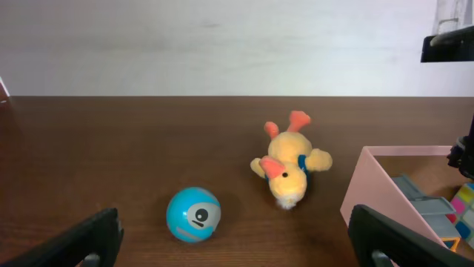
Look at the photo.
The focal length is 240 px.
Would the multicoloured puzzle cube at pixel (461,219) need to move right or left in this photo to end up aligned with the gripper?
Answer:
Left
Determine whether a 6.2cm forward translation of the gripper leaves the fingertips short of the point level with the round blue-and-grey toy. Write 1 for yes and 0 for no.
Answer:
1
As the image shows it, is the round blue-and-grey toy left or right of the multicoloured puzzle cube at pixel (461,219)?
Answer:
Left
Would the fingertips overshoot the multicoloured puzzle cube at pixel (461,219) if the gripper advanced 8cm? Write 1 for yes and 0 for no.
Answer:
0
